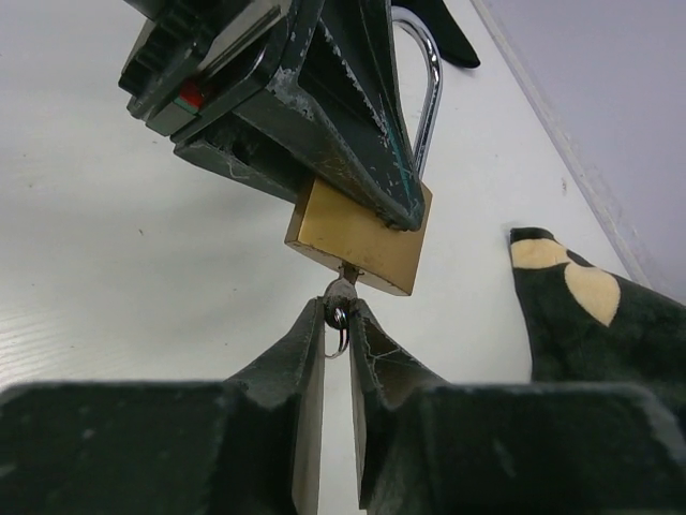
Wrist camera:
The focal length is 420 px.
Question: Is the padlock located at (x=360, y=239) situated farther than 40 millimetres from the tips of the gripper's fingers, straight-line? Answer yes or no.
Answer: no

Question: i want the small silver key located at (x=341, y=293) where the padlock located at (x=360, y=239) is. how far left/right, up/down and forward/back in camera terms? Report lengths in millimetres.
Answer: right 7 millimetres, up 18 millimetres, forward 3 millimetres

